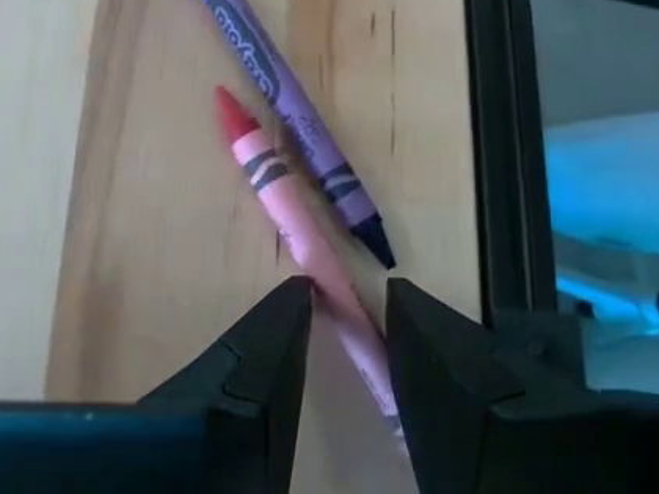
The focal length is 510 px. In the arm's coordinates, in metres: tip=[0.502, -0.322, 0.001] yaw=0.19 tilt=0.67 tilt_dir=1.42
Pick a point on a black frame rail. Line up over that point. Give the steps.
Black frame rail: pixel (504, 116)
Where the gripper would land: (349, 304)
Error right in the picture ~ 0.042 m
Error up in the picture ~ 0.049 m
Picture right, in the arm's axes = (cos(yaw), sin(yaw)) = (cos(0.19), sin(0.19)) = (0.982, 0.189)
Picture up, in the arm's axes = (-sin(yaw), cos(yaw)) = (-0.189, 0.982)
Move = error right * picture right + error up * picture up = 0.042 * (0.982, 0.189) + 0.049 * (-0.189, 0.982) = (0.032, 0.056) m
New position = tip + move = (0.502, -0.322) + (0.032, 0.056) = (0.534, -0.266) m
Distance to move = sqrt(0.032**2 + 0.056**2) = 0.064 m
Lined up before moving (within 0.02 m)? 0.064 >= 0.02, so no
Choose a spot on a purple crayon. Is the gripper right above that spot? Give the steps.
Purple crayon: pixel (269, 71)
Where the gripper would land: (349, 304)
Error right in the picture ~ -0.020 m
Error up in the picture ~ 0.050 m
Picture right, in the arm's axes = (cos(yaw), sin(yaw)) = (cos(0.19), sin(0.19)) = (0.982, 0.189)
Picture up, in the arm's axes = (-sin(yaw), cos(yaw)) = (-0.189, 0.982)
Move = error right * picture right + error up * picture up = -0.020 * (0.982, 0.189) + 0.050 * (-0.189, 0.982) = (-0.029, 0.045) m
New position = tip + move = (0.502, -0.322) + (-0.029, 0.045) = (0.473, -0.277) m
Distance to move = sqrt((-0.029)**2 + 0.045**2) = 0.054 m
Lined up (within 0.02 m)? 0.054 >= 0.02, so no
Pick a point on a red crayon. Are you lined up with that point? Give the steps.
Red crayon: pixel (267, 185)
Where the gripper would land: (349, 304)
Error right in the picture ~ -0.019 m
Error up in the picture ~ 0.024 m
Picture right, in the arm's axes = (cos(yaw), sin(yaw)) = (cos(0.19), sin(0.19)) = (0.982, 0.189)
Picture up, in the arm's axes = (-sin(yaw), cos(yaw)) = (-0.189, 0.982)
Move = error right * picture right + error up * picture up = -0.019 * (0.982, 0.189) + 0.024 * (-0.189, 0.982) = (-0.023, 0.020) m
New position = tip + move = (0.502, -0.322) + (-0.023, 0.020) = (0.479, -0.302) m
Distance to move = sqrt((-0.023)**2 + 0.020**2) = 0.030 m
Lined up (within 0.02 m)? 0.030 >= 0.02, so no
